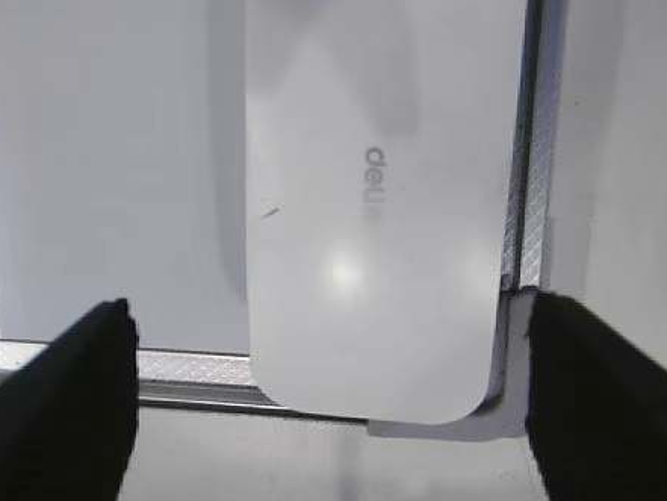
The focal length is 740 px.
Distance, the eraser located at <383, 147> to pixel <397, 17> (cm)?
2.9 centimetres
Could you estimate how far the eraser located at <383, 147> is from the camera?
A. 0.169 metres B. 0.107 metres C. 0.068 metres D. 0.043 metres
A
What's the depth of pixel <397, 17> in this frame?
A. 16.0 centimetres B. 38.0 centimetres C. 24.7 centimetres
A
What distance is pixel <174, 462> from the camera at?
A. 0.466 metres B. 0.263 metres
B
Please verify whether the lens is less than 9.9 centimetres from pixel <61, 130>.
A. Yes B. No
B
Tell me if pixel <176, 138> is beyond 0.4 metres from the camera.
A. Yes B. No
B
